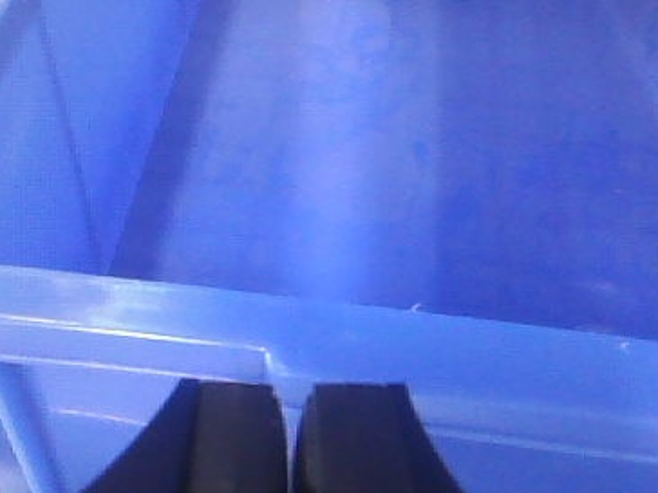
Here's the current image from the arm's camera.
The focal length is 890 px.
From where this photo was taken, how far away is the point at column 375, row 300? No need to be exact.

Somewhere near 42cm.

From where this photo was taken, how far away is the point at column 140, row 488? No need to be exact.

Somewhere near 9cm.

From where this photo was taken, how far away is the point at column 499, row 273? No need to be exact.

Somewhere near 44cm.

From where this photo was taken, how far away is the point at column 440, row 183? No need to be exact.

Somewhere near 48cm.

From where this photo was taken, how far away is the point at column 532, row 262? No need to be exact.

Somewhere near 45cm.

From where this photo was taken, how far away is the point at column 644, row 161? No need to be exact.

Somewhere near 50cm.

